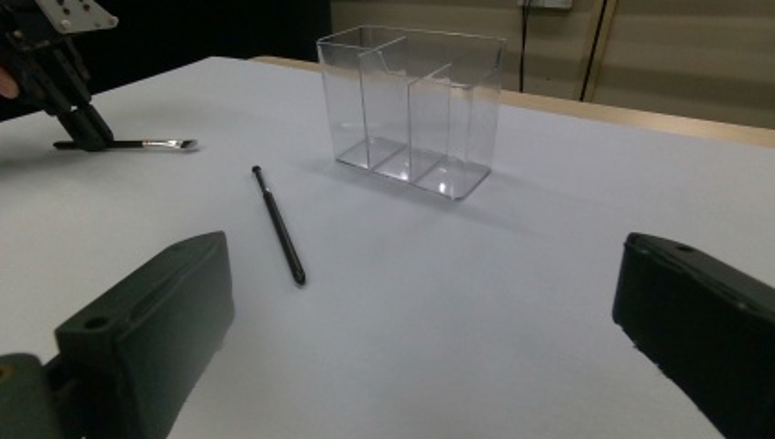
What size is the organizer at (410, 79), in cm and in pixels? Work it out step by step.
True span ≈ 13.0 cm
Edge pixels: (328, 101), (495, 120)
Span in pixels = √((495 - 328)² + (120 - 101)²) = 168 px
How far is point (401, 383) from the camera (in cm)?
18.0
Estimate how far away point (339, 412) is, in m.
0.170
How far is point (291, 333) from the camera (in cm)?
20.5
